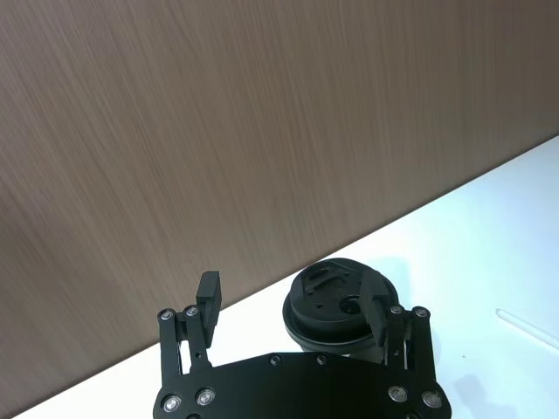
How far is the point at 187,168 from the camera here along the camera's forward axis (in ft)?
1.250

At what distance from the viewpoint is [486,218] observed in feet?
1.554

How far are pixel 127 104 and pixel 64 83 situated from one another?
55 mm

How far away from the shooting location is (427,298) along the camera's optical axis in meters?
0.371

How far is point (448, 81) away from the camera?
505 millimetres

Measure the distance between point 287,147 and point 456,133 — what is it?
30.0cm

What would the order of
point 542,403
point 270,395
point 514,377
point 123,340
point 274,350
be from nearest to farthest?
point 270,395 → point 542,403 → point 514,377 → point 274,350 → point 123,340

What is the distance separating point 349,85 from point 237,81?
0.495 ft

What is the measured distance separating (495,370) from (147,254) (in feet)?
1.167

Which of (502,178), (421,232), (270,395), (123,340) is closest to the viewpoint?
(270,395)

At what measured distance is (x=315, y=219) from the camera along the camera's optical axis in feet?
1.558

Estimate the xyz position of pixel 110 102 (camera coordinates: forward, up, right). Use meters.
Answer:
(0.331, 0.106, -0.163)

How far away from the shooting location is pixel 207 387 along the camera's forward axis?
119 mm

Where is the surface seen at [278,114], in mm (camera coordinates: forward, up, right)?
(408, 115, 0)

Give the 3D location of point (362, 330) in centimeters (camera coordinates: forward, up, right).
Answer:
(23.2, -8.1, 5.6)

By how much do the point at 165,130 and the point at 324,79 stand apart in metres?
0.200

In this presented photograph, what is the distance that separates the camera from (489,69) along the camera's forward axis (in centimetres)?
53.2

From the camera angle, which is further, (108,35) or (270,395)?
(108,35)

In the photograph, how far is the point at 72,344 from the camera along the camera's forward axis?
383mm

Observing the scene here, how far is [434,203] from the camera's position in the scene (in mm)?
541

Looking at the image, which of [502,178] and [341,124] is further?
[502,178]

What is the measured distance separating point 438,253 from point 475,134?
0.254 m

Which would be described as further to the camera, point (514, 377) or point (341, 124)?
point (341, 124)
